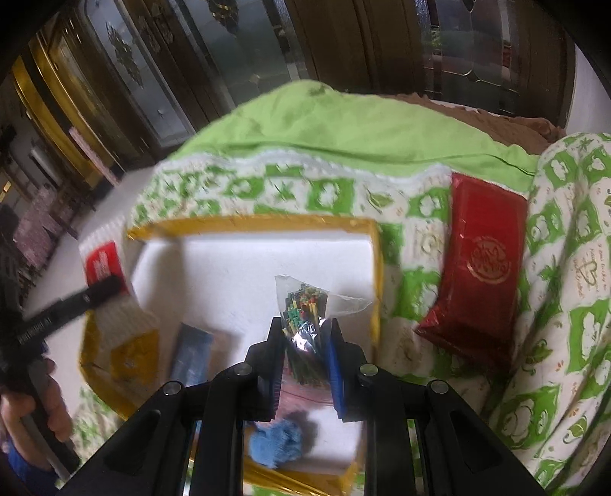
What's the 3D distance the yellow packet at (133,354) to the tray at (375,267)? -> approx. 22.2 centimetres
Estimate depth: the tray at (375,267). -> approx. 15.1 centimetres
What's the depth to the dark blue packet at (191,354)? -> approx. 15.6 centimetres
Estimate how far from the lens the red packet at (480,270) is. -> approx. 13.0 centimetres
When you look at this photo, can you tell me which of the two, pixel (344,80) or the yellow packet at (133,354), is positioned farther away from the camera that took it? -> pixel (344,80)
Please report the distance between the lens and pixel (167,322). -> approx. 20.4 centimetres
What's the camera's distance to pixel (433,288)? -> approx. 14.8 centimetres
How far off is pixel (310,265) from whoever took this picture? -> approx. 19.2 centimetres
